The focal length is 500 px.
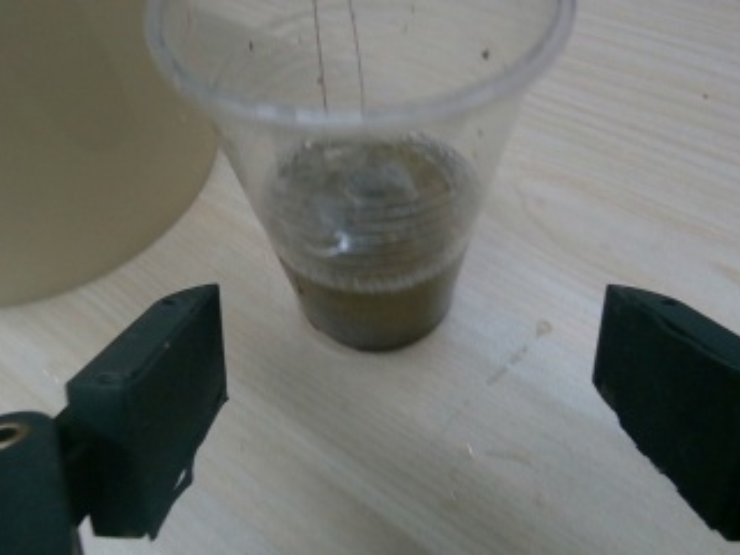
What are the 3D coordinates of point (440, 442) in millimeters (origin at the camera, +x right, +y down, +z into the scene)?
(19, 44, 134)

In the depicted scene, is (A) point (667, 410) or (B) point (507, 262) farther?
(B) point (507, 262)

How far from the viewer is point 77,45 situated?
120 mm

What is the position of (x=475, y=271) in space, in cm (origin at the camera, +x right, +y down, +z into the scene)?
(3.4, -0.2, 16.3)

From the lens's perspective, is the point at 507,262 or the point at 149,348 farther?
the point at 507,262

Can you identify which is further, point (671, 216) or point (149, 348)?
point (671, 216)

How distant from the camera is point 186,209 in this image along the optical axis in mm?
179

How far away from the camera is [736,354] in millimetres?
70

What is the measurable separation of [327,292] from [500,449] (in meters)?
0.062

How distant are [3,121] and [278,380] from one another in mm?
94

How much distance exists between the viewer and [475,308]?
15.5 cm

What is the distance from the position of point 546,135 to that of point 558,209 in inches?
1.48

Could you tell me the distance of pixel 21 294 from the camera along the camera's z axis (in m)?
0.157

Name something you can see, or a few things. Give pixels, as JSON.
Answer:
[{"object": "cup", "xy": [366, 174]}]

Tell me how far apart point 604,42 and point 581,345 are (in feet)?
0.515

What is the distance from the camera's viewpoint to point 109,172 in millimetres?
146

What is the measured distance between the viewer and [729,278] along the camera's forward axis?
160mm

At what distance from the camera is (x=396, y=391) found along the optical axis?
0.142 meters
